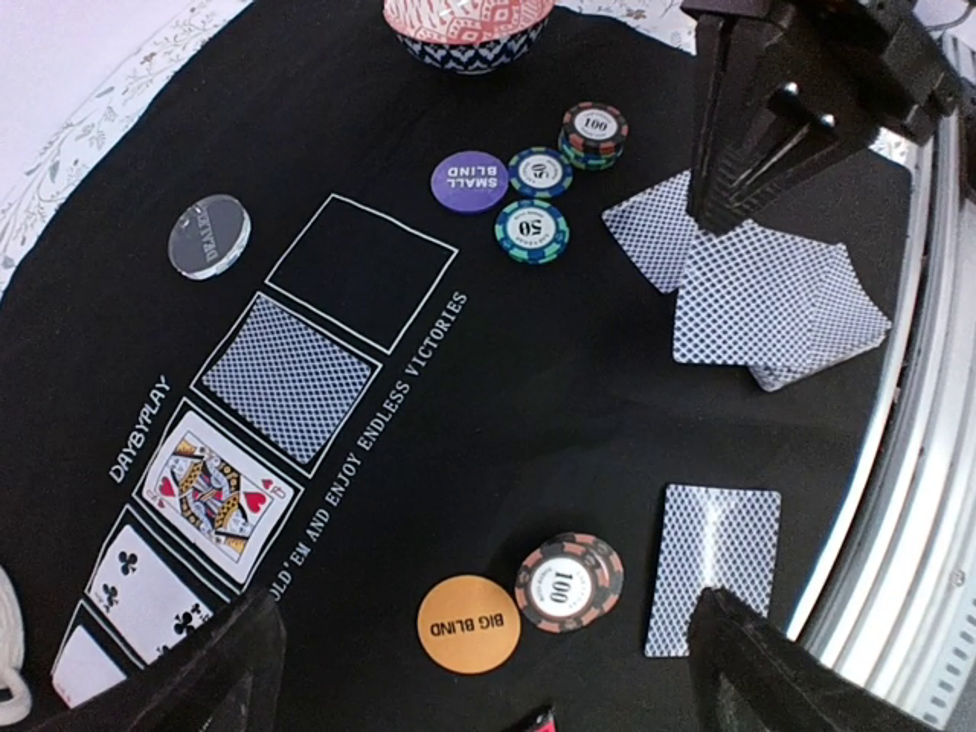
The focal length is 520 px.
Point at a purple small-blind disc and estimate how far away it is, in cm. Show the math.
Pixel: (468, 182)
Opposite edges: (430, 182), (508, 182)
Apparent size = 508 - 430 = 78 px
Real size ≈ 4.7 cm
Distance from the camera = focal length * real size / apparent size = 520 * 4.7 / 78 = 31.3 cm
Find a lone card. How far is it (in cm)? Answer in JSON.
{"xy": [715, 569], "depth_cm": 22.3}
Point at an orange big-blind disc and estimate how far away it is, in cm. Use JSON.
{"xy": [468, 622], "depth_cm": 22.3}
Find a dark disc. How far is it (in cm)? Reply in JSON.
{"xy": [208, 232], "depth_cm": 30.0}
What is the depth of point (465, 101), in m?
0.33
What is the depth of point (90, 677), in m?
0.21
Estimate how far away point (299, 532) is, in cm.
24.4
